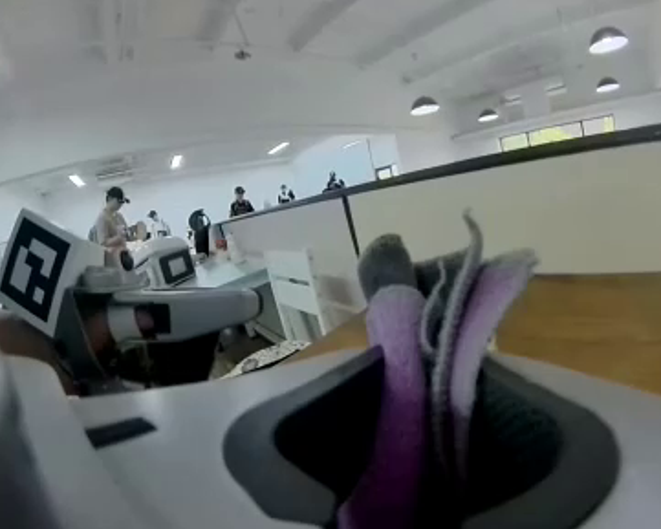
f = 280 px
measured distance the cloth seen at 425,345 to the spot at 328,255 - 106.9 centimetres
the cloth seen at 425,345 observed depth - 9.4 centimetres
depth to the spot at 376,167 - 550.5 centimetres
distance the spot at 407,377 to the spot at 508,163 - 56.3 centimetres
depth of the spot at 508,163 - 46.8 centimetres
